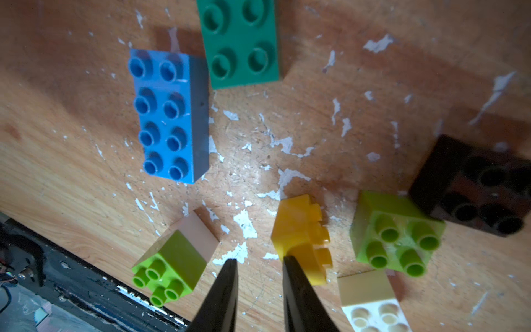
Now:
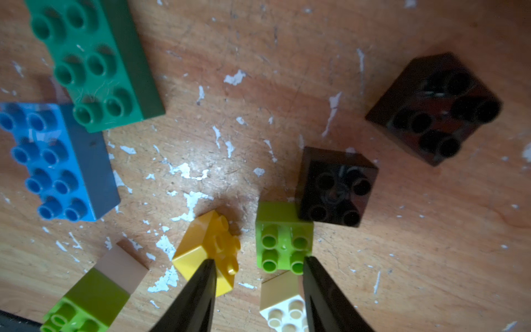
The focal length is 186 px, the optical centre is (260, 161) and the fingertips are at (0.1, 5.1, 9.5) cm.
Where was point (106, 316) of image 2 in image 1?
[189, 279]
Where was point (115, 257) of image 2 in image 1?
[194, 224]
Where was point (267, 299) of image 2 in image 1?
[350, 296]
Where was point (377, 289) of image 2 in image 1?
[477, 310]
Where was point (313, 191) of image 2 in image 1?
[469, 186]
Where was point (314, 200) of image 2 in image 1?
[466, 197]
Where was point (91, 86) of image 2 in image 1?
[233, 35]
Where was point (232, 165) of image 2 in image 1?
[343, 145]
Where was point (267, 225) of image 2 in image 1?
[381, 217]
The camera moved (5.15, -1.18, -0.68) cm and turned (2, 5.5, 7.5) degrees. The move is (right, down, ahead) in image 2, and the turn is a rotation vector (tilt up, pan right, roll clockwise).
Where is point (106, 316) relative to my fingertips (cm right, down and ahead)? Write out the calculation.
Match in image 1: (189, 279)
Lens distortion: small
Without the rotation = (189, 279) rotated by (-2, -5.5, -7.5) degrees = (184, 303)
Parallax in x = 184 − 106 = 78 px
Pixels from centre = 184 − 260 = -76 px
Depth = (focal length × move right − pixels from centre × move ahead) / parallax = (186 × 5.15 − (-76) × (-0.68)) / 78 = (957.9 − 51.68) / 78 = 906.22 / 78 = 11.6 cm
Right of the camera ≈ -9.6 cm
Down from the camera ≈ 9.0 cm
From the fingertips = (right, down, depth) − fingertips = (-9.6, 9.0, 11.6) − (0.1, 5.1, 9.5) = (-9.7, 3.9, 2.1) cm
Is that point where the fingertips would close? no
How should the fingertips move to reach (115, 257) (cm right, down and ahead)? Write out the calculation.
Match in image 1: (194, 224)
Lens distortion: small
Without the rotation = (194, 224) rotated by (-2, -5.5, -7.5) degrees = (182, 244)
Parallax in x = 182 − 115 = 67 px
Pixels from centre = 182 − 260 = -78 px
Depth = (focal length × move right − pixels from centre × move ahead) / parallax = (186 × 5.15 − (-78) × (-0.68)) / 67 = (957.9 − 53.04) / 67 = 904.86 / 67 = 13.5 cm
Right of the camera ≈ -10.5 cm
Down from the camera ≈ 6.5 cm
From the fingertips = (right, down, depth) − fingertips = (-10.5, 6.5, 13.5) − (0.1, 5.1, 9.5) = (-10.6, 1.4, 4.0) cm
Is that point where the fingertips would close? no
